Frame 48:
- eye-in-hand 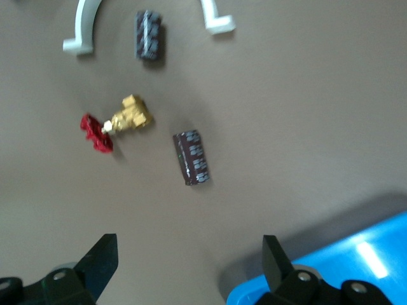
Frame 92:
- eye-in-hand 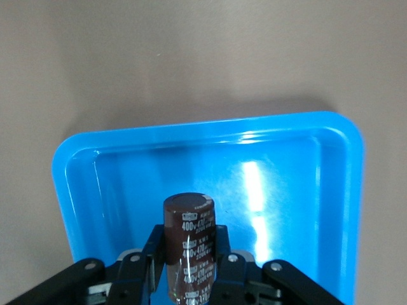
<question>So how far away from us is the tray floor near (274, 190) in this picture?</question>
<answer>Depth: 23.8 centimeters.</answer>
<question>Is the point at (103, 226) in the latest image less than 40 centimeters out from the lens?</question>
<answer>Yep.</answer>
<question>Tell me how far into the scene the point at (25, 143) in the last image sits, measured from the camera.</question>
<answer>23.5 centimeters or so.</answer>
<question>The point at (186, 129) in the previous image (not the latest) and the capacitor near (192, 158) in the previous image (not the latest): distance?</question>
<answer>The distance is about 4.3 centimeters.</answer>
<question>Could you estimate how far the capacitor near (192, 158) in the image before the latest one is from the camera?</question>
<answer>The camera is 27.9 centimeters from the capacitor near (192, 158) in the image before the latest one.</answer>
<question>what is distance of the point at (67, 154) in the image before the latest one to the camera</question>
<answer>Close to 33.2 centimeters.</answer>
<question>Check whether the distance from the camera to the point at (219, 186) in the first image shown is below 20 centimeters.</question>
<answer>Nope.</answer>
